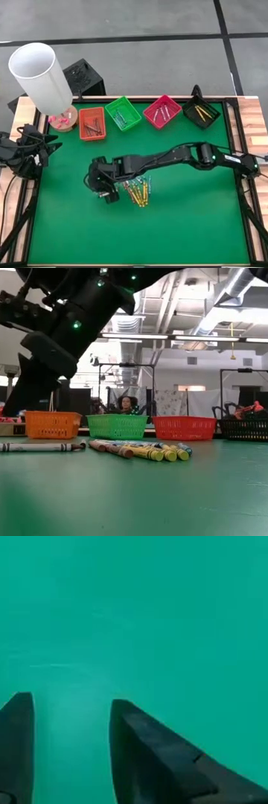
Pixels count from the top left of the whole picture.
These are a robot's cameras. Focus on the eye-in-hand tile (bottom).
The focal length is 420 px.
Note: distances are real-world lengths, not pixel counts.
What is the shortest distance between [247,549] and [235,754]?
91 millimetres

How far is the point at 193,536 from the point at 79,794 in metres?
0.120

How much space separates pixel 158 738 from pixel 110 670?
0.083 m

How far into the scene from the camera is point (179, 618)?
0.183m

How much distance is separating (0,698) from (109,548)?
0.078m

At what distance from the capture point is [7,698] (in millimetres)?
147

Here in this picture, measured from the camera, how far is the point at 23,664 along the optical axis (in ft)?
0.498

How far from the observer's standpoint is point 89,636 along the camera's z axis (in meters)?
0.165

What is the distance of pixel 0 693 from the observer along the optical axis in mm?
146

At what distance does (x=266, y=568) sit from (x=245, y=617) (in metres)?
0.027

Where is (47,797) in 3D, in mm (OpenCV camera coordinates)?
(-31, 45, 146)

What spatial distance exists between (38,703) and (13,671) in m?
0.015

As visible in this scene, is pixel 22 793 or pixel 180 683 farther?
pixel 180 683

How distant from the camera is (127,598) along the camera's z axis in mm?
175

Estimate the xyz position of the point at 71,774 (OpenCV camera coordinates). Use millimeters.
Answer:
(-23, 38, 152)

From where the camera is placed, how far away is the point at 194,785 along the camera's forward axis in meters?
0.068

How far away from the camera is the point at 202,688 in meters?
0.182

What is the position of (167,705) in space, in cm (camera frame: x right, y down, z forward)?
(1.2, 1.4, 17.4)

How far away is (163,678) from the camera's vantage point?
6.91 inches
